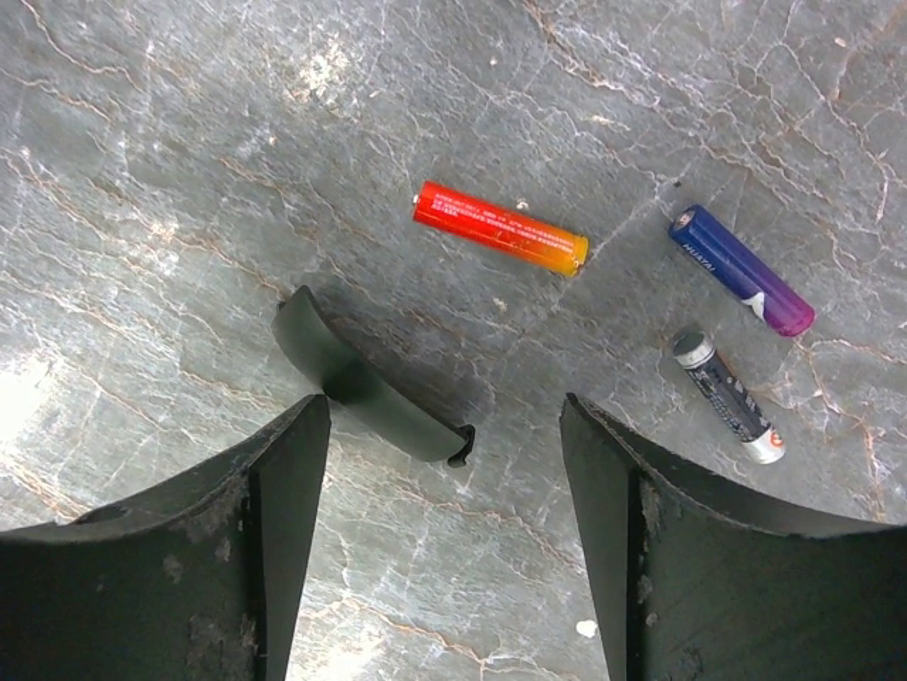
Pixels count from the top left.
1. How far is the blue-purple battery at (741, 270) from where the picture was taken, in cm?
13.6 cm.
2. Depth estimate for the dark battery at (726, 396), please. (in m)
0.145 m.
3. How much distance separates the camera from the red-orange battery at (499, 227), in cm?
13.2 cm.
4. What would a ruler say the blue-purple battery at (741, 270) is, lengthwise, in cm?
4.4 cm.
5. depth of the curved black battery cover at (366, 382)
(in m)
0.140 m.
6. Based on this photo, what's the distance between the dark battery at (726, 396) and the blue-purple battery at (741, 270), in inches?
1.3 in.
